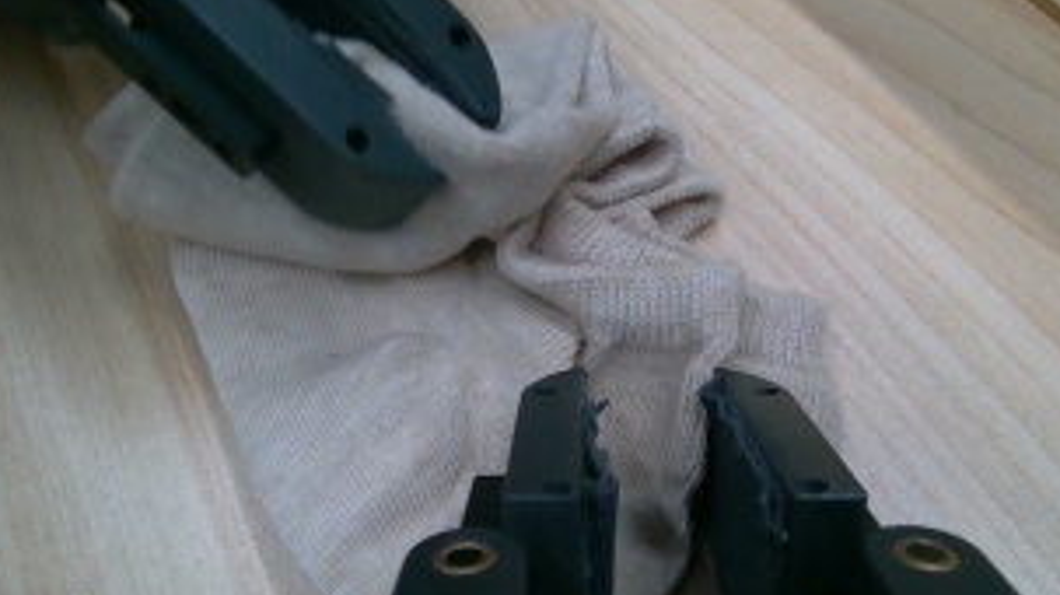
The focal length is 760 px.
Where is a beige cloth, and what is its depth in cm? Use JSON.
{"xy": [379, 337], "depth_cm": 10.8}
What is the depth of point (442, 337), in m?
0.107
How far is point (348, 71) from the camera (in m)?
0.091
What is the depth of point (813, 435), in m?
0.078
